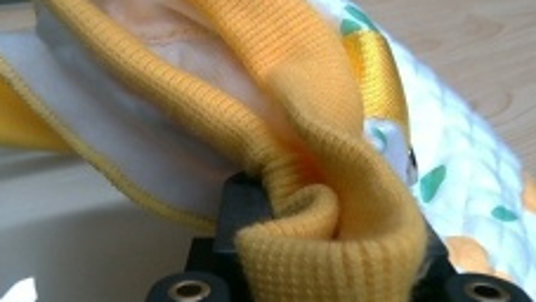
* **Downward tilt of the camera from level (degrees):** 52 deg
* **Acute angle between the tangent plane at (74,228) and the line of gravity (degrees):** 88 deg
